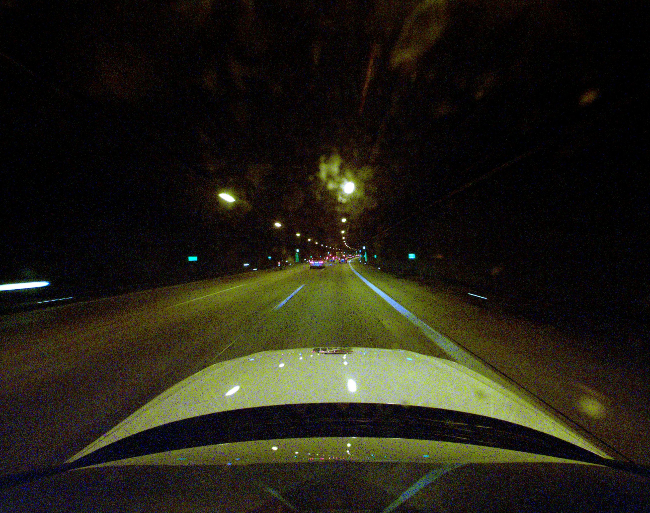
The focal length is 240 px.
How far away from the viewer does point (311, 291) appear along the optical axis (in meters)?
10.6

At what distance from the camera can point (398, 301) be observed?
796 centimetres

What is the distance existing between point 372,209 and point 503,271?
12004mm

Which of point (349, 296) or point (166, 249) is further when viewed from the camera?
point (166, 249)

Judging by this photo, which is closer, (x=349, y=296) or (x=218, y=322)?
(x=218, y=322)

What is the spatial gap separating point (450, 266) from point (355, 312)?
7.50 meters

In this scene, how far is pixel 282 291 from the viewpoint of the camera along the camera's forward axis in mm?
10578

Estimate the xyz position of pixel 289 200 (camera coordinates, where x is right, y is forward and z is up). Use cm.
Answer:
(-249, 1500, 336)

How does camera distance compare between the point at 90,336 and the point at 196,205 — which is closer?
the point at 90,336

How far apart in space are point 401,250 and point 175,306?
17.1 metres

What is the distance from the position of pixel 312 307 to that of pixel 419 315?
298 cm

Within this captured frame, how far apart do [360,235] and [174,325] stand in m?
41.2

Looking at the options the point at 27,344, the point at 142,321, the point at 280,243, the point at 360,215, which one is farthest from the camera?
the point at 280,243

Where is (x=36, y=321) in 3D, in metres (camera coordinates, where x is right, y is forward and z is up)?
(-7.30, 6.07, -1.63)

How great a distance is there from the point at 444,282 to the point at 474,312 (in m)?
6.00

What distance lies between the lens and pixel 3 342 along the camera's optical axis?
445cm

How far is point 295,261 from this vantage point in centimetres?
5505

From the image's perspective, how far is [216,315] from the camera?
637 centimetres

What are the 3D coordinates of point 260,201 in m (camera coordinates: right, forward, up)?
(-4.22, 14.89, 3.27)

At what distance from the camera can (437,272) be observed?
13.3 meters

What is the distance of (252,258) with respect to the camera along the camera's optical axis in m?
30.3

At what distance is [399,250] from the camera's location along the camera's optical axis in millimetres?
21269

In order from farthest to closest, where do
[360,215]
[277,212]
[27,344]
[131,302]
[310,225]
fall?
[310,225]
[360,215]
[277,212]
[131,302]
[27,344]
